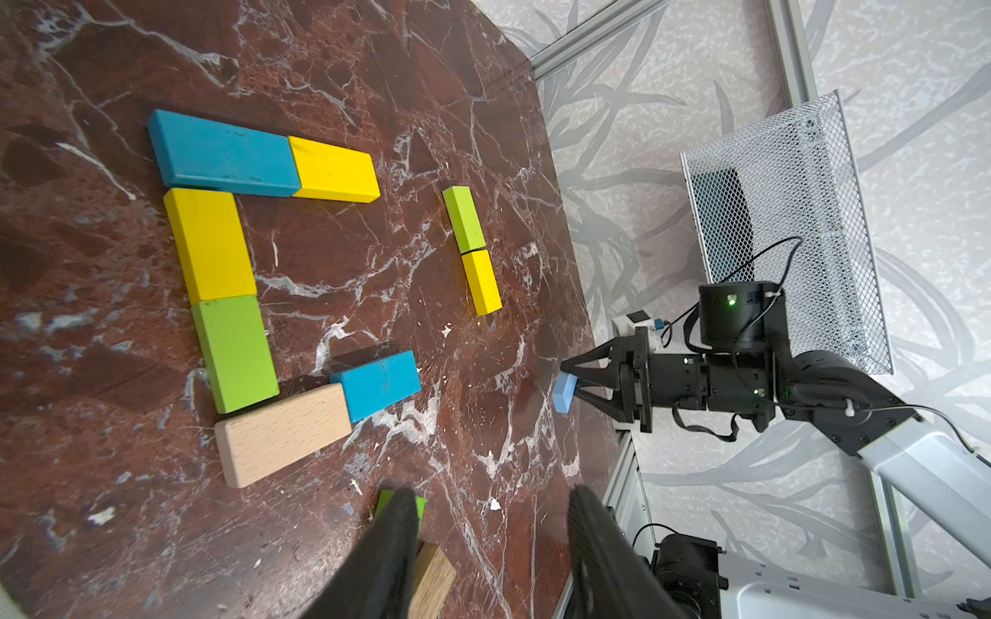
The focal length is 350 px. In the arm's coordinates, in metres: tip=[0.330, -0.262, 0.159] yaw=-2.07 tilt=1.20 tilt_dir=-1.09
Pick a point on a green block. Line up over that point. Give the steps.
Green block: at (228, 319)
Where the gripper would land: (250, 489)
Gap right in the picture ≈ -0.034 m
Gap up in the picture ≈ 0.070 m
Picture right, in the arm's axes = (cos(yaw), sin(yaw)) = (cos(-2.07), sin(-2.07)) = (-0.479, -0.878)
Picture up, in the arm's axes = (-sin(yaw), cos(yaw)) = (0.878, -0.479)
Move = gap right · picture right + gap up · picture up = -0.034 · (-0.479, -0.878) + 0.070 · (0.878, -0.479) = (0.078, -0.004) m
Goal = tip + move = (0.330, -0.262) + (0.078, -0.004) = (0.408, -0.266) m
Length of the move = √(0.078² + (-0.004)²) = 0.078 m
Already lined up (within 0.02 m)? 0.078 ≥ 0.02, so no
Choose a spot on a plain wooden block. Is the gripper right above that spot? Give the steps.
Plain wooden block: at (270, 437)
Where the gripper would land: (250, 489)
Gap right in the picture ≈ -0.003 m
Gap up in the picture ≈ 0.022 m
Picture right, in the arm's axes = (cos(yaw), sin(yaw)) = (cos(-2.07), sin(-2.07)) = (-0.479, -0.878)
Picture up, in the arm's axes = (-sin(yaw), cos(yaw)) = (0.878, -0.479)
Move = gap right · picture right + gap up · picture up = -0.003 · (-0.479, -0.878) + 0.022 · (0.878, -0.479) = (0.021, -0.008) m
Goal = tip + move = (0.330, -0.262) + (0.021, -0.008) = (0.351, -0.270) m
Length of the move = √(0.021² + (-0.008)²) = 0.022 m
Lined up (within 0.02 m)? 0.022 ≥ 0.02, so no
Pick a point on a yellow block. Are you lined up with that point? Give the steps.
Yellow block: at (335, 170)
Where the gripper would land: (250, 489)
Gap right in the picture ≈ -0.004 m
Gap up in the picture ≈ 0.178 m
Picture right, in the arm's axes = (cos(yaw), sin(yaw)) = (cos(-2.07), sin(-2.07)) = (-0.479, -0.878)
Picture up, in the arm's axes = (-sin(yaw), cos(yaw)) = (0.878, -0.479)
Move = gap right · picture right + gap up · picture up = -0.004 · (-0.479, -0.878) + 0.178 · (0.878, -0.479) = (0.158, -0.082) m
Goal = tip + move = (0.330, -0.262) + (0.158, -0.082) = (0.488, -0.344) m
Length of the move = √(0.158² + (-0.082)²) = 0.178 m
Lined up (within 0.02 m)? 0.178 ≥ 0.02, so no
